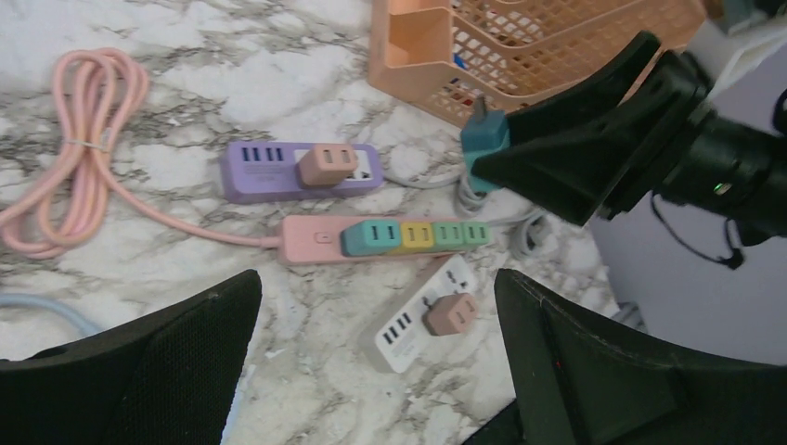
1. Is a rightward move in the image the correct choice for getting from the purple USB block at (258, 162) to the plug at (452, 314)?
Yes
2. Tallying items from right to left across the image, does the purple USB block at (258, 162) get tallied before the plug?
No
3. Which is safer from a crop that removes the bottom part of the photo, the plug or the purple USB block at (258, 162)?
The purple USB block
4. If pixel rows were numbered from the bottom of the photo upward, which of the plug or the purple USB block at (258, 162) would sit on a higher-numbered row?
The purple USB block
